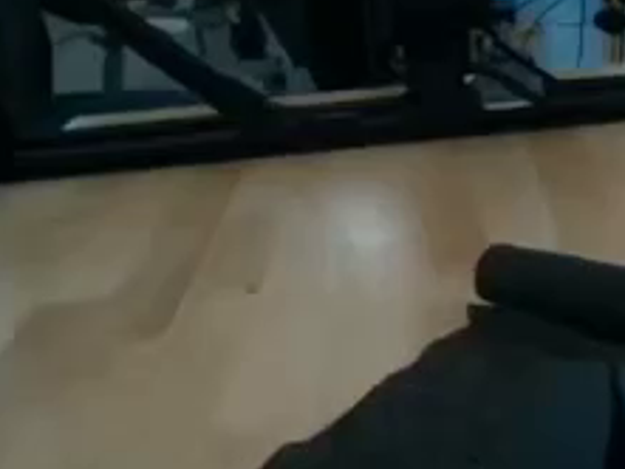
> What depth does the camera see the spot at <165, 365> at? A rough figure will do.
Approximately 47 cm.
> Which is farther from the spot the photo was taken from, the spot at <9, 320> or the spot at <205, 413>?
The spot at <9, 320> is further away.
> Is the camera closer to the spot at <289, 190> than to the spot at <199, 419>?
nope
